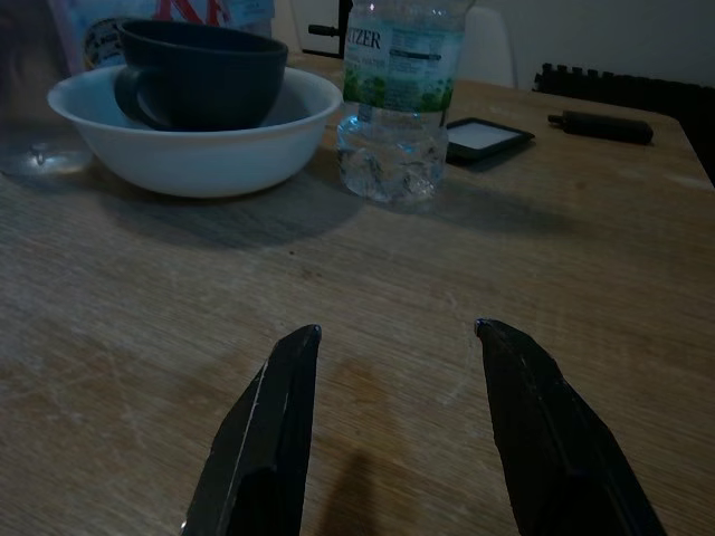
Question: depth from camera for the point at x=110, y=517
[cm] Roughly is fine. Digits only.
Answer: 12

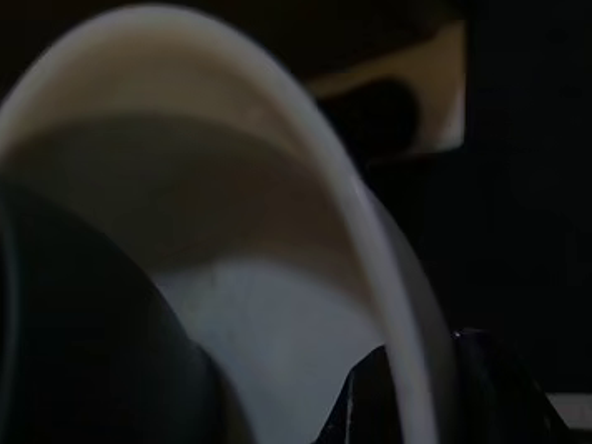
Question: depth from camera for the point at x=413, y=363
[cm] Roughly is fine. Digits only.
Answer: 7

